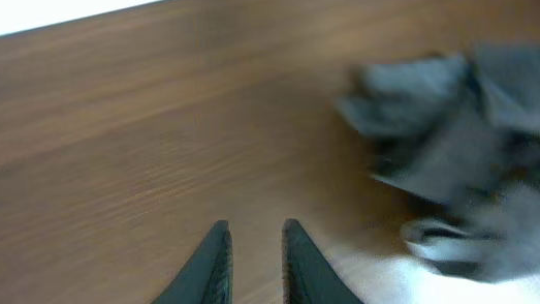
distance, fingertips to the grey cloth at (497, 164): 41.2 cm.
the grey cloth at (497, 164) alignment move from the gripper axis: Right: 28.2 cm / down: 15.0 cm.
